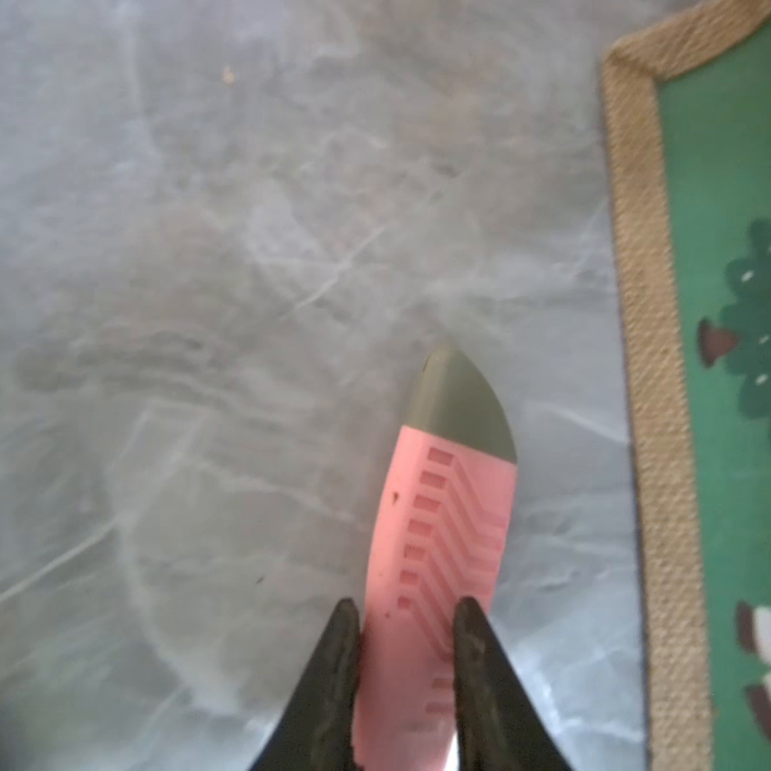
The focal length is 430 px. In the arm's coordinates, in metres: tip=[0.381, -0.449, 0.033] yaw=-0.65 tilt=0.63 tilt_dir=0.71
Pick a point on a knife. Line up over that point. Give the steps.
Knife: at (447, 508)
Going straight down, the gripper lands at: (404, 625)
Offset right in the picture ≈ 0.009 m
Offset up in the picture ≈ 0.023 m
Picture right, in the arm's axes = (cos(yaw), sin(yaw)) = (cos(-0.65), sin(-0.65)) = (0.796, -0.605)
Picture up, in the arm's axes = (-sin(yaw), cos(yaw)) = (0.605, 0.796)
Move = offset right * picture right + offset up * picture up = 0.009 * (0.796, -0.605) + 0.023 * (0.605, 0.796) = (0.021, 0.013) m
New position = tip + move = (0.381, -0.449) + (0.021, 0.013) = (0.402, -0.436) m
Length of the move = sqrt(0.021^2 + 0.013^2) = 0.025 m
Lined up already (within 0.02 m)? 0.025 >= 0.02, so no
